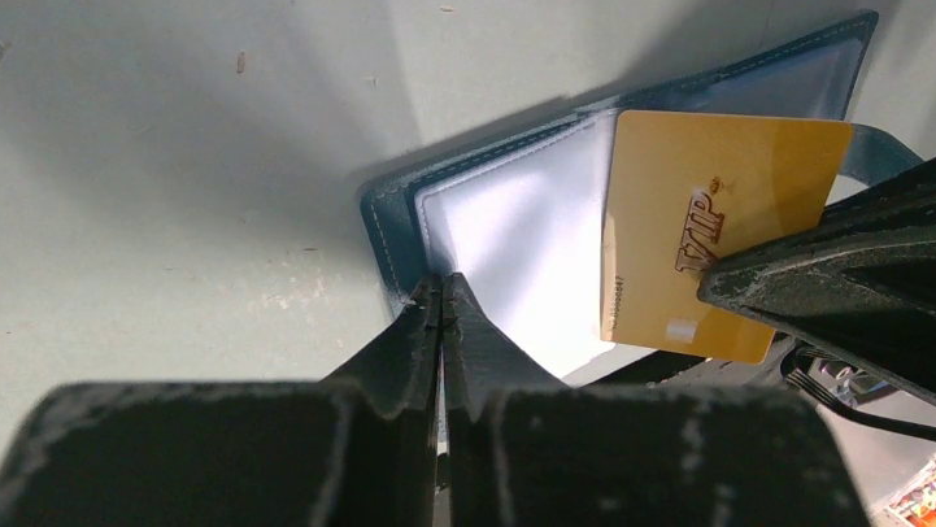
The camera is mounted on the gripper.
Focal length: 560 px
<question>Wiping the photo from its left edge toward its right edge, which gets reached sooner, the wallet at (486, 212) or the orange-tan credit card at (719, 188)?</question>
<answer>the wallet</answer>
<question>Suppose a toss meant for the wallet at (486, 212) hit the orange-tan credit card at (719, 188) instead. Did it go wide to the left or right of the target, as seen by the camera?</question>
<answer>right</answer>
